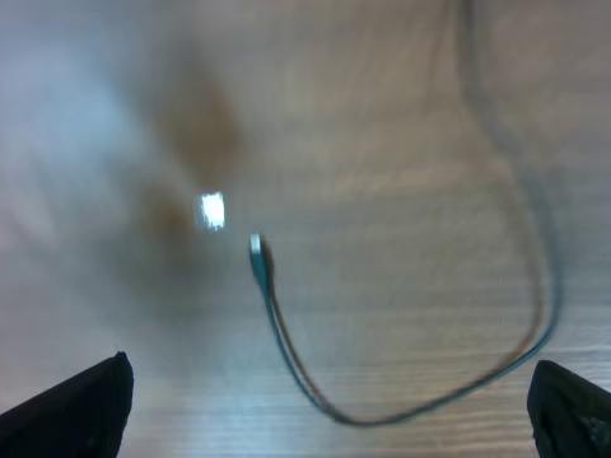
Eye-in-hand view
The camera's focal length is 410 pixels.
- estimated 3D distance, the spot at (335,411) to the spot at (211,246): 0.16 metres.
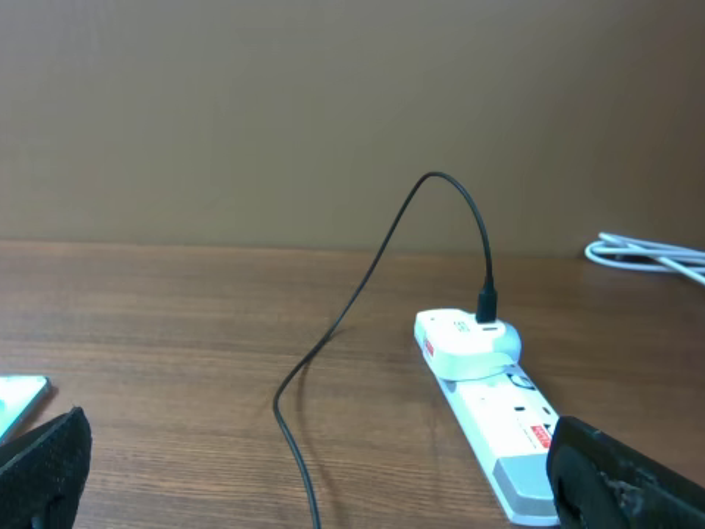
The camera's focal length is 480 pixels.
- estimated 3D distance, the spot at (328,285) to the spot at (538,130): 0.32 metres.
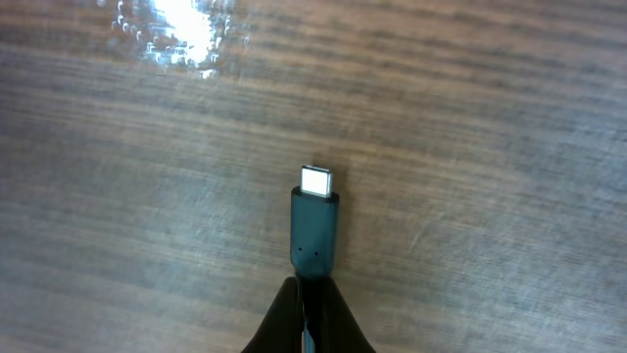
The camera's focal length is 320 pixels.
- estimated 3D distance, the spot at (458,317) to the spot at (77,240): 0.12 metres.
